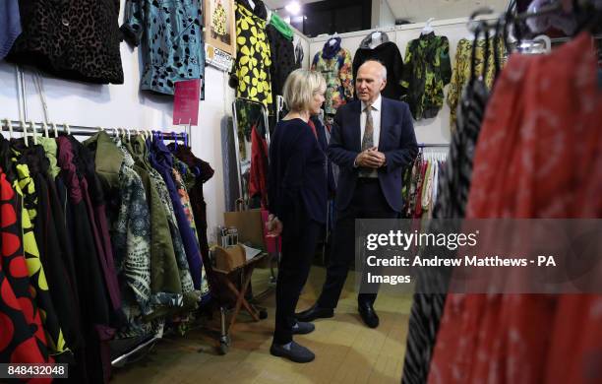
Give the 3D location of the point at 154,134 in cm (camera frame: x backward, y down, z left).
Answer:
(-173, -28, 70)

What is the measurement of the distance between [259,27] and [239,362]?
7.92 ft

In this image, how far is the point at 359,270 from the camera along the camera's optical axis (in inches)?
122

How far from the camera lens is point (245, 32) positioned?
272 cm

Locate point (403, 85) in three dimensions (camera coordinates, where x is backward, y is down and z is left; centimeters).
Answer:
(-341, -102, -98)

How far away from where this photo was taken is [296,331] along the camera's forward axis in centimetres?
223

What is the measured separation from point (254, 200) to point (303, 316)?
3.15ft

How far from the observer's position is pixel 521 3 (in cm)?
100

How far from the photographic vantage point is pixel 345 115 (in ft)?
7.57

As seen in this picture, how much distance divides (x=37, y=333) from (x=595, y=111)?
1.34 m

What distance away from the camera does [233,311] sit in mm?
2414

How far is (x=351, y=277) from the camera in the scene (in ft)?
10.8

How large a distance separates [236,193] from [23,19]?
1.74m

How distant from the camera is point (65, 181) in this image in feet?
3.99

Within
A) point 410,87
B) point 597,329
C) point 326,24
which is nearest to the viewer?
point 597,329

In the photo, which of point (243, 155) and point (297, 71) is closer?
point (297, 71)

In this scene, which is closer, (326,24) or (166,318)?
(166,318)

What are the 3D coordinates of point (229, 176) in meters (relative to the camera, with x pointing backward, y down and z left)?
(-2.82, -0.12, 0.56)

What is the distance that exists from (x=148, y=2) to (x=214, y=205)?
137 cm

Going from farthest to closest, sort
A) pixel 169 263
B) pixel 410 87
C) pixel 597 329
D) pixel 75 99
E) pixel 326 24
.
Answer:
pixel 326 24 > pixel 410 87 > pixel 75 99 > pixel 169 263 > pixel 597 329

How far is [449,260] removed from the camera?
24.6 inches

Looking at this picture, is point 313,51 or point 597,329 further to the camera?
point 313,51

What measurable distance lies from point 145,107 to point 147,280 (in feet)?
3.65
